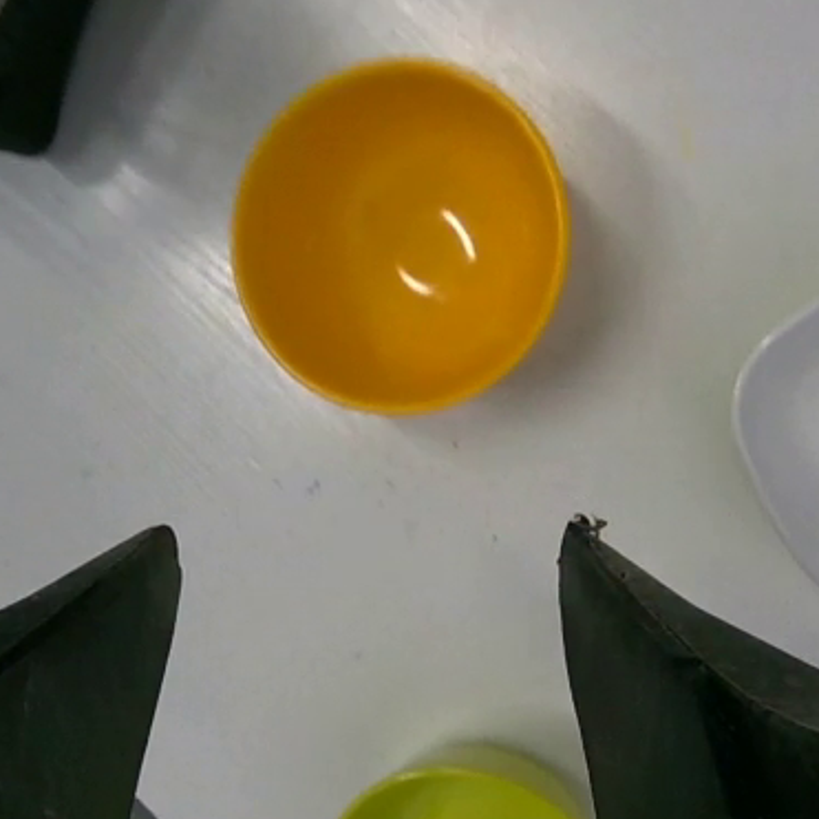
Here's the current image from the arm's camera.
Operator: Ignore everything else; how wide is the small orange bowl?
A) 19 centimetres B) 11 centimetres C) 6 centimetres D) 4 centimetres
Robot: B)
